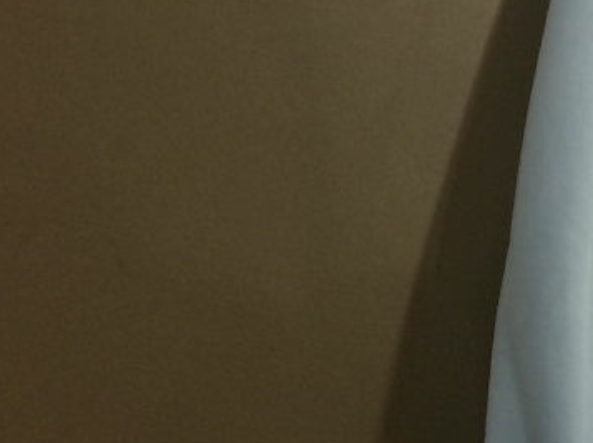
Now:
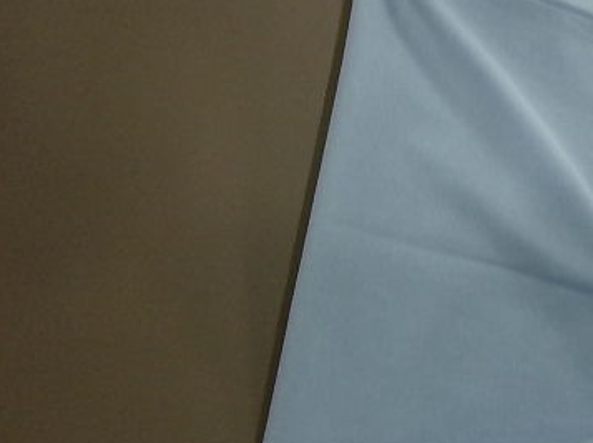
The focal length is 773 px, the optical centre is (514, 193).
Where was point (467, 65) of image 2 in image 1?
out of view
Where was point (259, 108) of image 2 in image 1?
out of view
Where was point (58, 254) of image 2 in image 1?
out of view
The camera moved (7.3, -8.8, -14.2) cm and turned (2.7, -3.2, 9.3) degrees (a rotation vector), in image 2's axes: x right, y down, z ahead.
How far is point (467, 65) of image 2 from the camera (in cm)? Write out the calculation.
Same point in image 1: out of view, so can't triangulate
Depth by eye ≈ 36.7 cm
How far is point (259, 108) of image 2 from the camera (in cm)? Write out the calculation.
Same point in image 1: out of view, so can't triangulate
Depth by eye ≈ 33.2 cm
